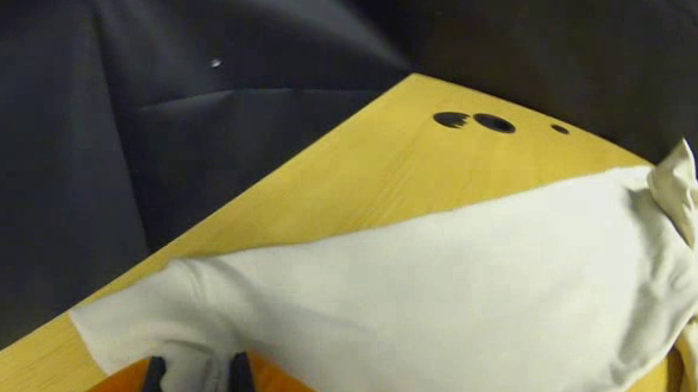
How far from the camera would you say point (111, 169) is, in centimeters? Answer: approximately 46 cm
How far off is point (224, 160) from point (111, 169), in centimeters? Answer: approximately 18 cm
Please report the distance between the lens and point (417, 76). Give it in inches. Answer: approximately 23 in
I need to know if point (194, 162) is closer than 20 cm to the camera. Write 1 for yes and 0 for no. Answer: 0
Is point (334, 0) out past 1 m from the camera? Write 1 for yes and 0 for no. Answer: 0
